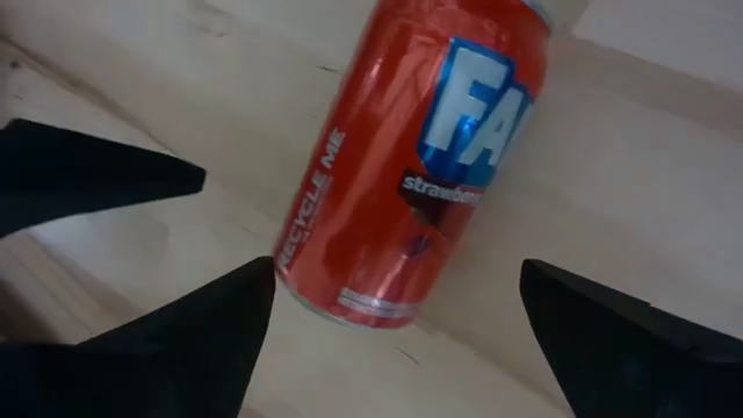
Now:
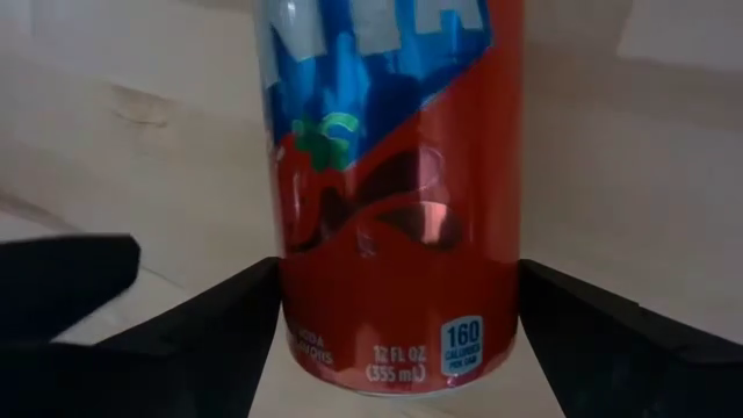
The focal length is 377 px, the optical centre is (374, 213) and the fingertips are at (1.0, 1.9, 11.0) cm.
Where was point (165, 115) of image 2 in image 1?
[225, 26]
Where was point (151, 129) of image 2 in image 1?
[210, 37]
